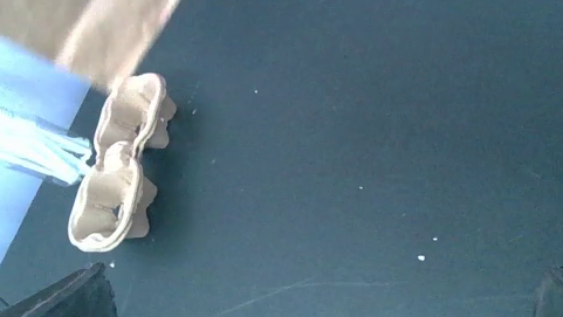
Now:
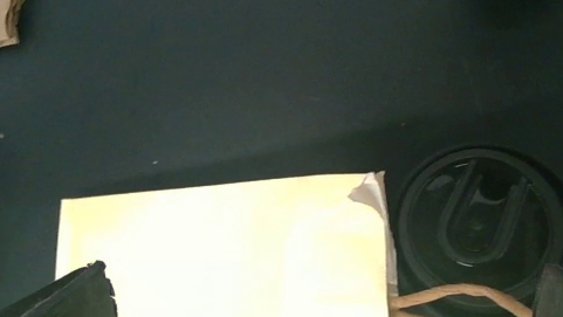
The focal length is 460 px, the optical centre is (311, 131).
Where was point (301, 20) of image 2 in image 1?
[538, 94]
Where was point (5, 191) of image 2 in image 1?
[226, 171]
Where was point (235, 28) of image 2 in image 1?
[468, 85]
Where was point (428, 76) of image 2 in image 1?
out of view
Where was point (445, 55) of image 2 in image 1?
out of view
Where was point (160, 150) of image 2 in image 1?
[371, 176]
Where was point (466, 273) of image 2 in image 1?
out of view
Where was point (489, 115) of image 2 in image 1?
out of view
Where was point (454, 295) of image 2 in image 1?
out of view
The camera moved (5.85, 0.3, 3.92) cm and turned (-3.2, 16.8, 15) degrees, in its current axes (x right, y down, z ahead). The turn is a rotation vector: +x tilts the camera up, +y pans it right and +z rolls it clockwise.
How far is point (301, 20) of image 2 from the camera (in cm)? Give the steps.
In image 1: (538, 94)
Lens distortion: small
With the camera's turn undone = (538, 94) rotated by (3.2, -16.8, -15) degrees = (372, 36)
Disparity in x = 372 - 301 = 71 px
Pixels from centre = 372 - 311 = 61 px
Depth = (focal length * move right - pixels from centre * move ahead) / disparity = (460 * 5.85 - 61 * 3.92) / 71 = (2691 - 239.12) / 71 = 2451.88 / 71 = 34.5 cm
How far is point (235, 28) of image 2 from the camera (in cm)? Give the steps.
In image 1: (468, 85)
Lens distortion: small
With the camera's turn undone = (468, 85) rotated by (3.2, -16.8, -15) degrees = (310, 41)
Disparity in x = 310 - 235 = 75 px
Pixels from centre = 310 - 311 = -1 px
Depth = (focal length * move right - pixels from centre * move ahead) / disparity = (460 * 5.85 - (-1) * 3.92) / 75 = (2691 - (-3.92)) / 75 = 2694.92 / 75 = 35.9 cm
